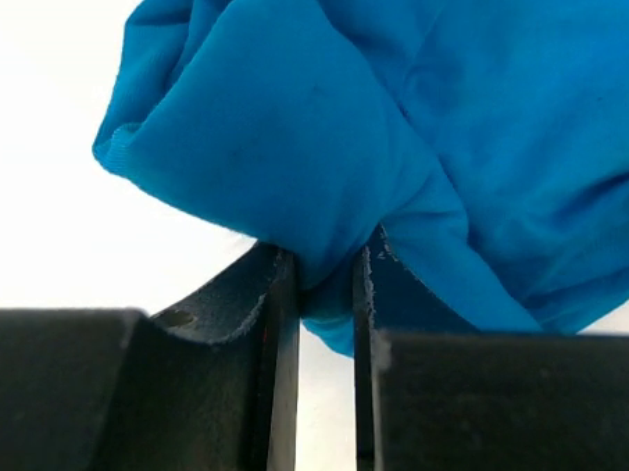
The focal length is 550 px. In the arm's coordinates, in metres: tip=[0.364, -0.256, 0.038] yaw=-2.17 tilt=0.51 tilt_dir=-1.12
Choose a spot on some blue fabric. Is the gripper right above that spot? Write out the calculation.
Blue fabric: pixel (504, 40)
Where the gripper would land: (334, 220)
Gap right in the image ≈ 0.056 m
Gap up in the image ≈ 0.043 m
Image right, in the arm's axes = (cos(yaw), sin(yaw)) = (cos(-2.17), sin(-2.17)) = (-0.564, -0.826)
Image up, in the arm's axes = (-sin(yaw), cos(yaw)) = (0.826, -0.564)
Move = gap right · image right + gap up · image up = 0.056 · (-0.564, -0.826) + 0.043 · (0.826, -0.564) = (0.004, -0.071) m
Goal = tip + move = (0.364, -0.256) + (0.004, -0.071) = (0.368, -0.327) m
Length of the move = √(0.004² + (-0.071)²) = 0.071 m
Lined up (within 0.02 m)? 0.071 ≥ 0.02, so no
